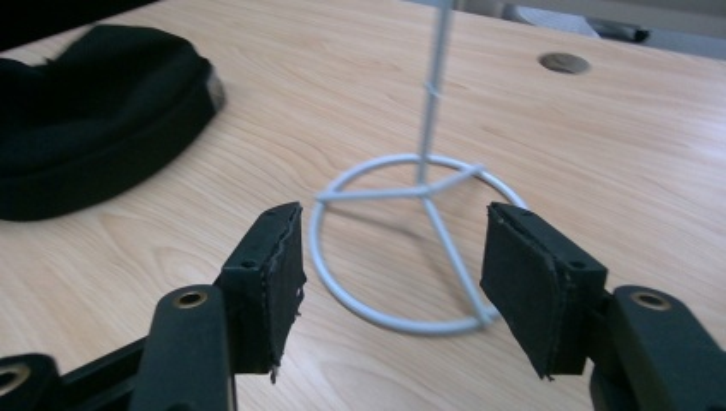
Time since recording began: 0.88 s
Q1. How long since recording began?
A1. 0.88 s

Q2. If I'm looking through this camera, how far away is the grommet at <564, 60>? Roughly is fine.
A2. Roughly 15 inches from the viewpoint.

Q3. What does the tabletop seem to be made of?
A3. It seems to be made of wood or a wood-look laminate.

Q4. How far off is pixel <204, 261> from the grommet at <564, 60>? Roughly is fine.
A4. Around 15 inches.

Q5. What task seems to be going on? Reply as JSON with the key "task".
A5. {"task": "possibly reaching for or grasping a white wire stand"}

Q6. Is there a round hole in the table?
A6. Yes, there is.

